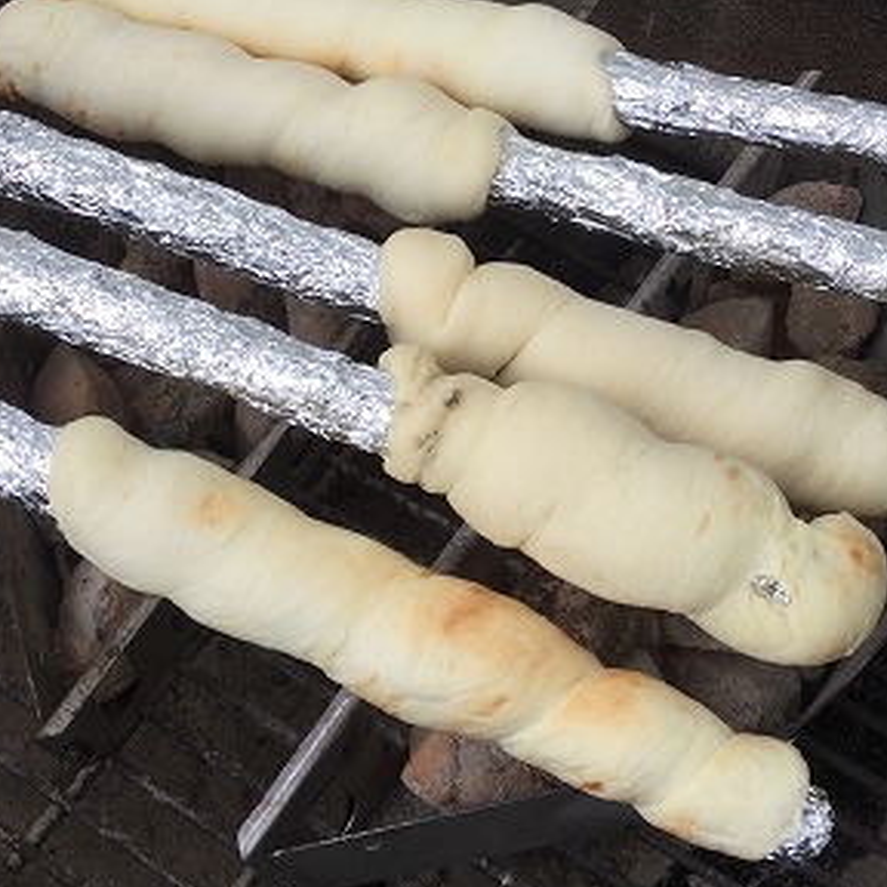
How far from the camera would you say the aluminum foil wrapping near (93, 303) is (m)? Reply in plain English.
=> The camera is separated from the aluminum foil wrapping near (93, 303) by 0.684 m.
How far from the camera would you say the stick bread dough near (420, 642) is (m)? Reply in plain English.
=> The camera is separated from the stick bread dough near (420, 642) by 0.646 m.
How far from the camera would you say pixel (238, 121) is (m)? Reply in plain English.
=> The camera is separated from pixel (238, 121) by 0.748 m.
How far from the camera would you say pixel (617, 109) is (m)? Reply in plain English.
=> The camera is separated from pixel (617, 109) by 0.742 m.
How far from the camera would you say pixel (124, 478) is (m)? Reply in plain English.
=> The camera is separated from pixel (124, 478) by 0.664 m.
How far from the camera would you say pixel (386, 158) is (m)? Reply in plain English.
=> The camera is separated from pixel (386, 158) by 0.726 m.
